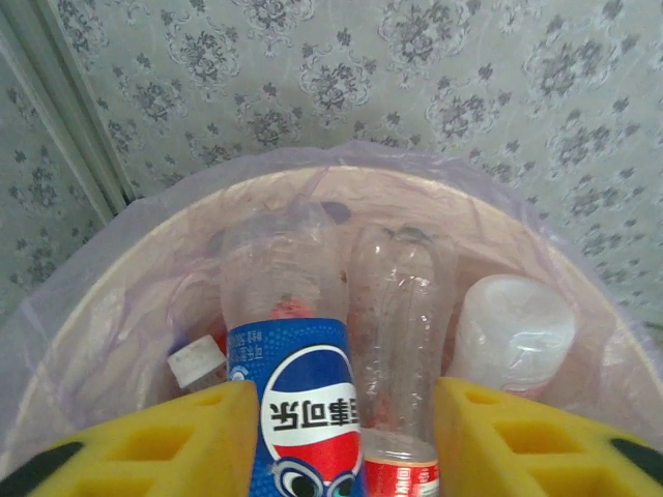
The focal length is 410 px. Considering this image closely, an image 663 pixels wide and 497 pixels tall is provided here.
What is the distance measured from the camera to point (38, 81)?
0.362m

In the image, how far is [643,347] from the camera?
0.180 meters

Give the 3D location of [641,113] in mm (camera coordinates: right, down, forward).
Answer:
(252, -112, 332)

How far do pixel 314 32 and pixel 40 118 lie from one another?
0.916 feet

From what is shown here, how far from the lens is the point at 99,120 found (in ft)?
1.417

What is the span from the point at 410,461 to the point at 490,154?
30.2 centimetres

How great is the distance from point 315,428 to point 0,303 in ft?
1.294

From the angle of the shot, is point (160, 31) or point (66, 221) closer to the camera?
point (160, 31)

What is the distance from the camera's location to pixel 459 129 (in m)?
0.375

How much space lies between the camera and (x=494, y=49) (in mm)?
306

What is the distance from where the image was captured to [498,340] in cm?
20.0

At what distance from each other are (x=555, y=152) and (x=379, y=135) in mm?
166

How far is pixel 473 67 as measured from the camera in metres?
0.321

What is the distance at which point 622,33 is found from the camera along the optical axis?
0.929ft

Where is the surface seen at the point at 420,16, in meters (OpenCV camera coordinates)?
(0.061, -0.170, 0.294)

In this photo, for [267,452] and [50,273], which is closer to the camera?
[267,452]

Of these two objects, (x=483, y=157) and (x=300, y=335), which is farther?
(x=483, y=157)

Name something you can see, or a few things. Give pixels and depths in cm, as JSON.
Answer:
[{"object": "blue-labelled bottle", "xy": [307, 415], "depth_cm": 15.1}, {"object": "red-labelled bottle", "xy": [399, 471], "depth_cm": 18.7}]
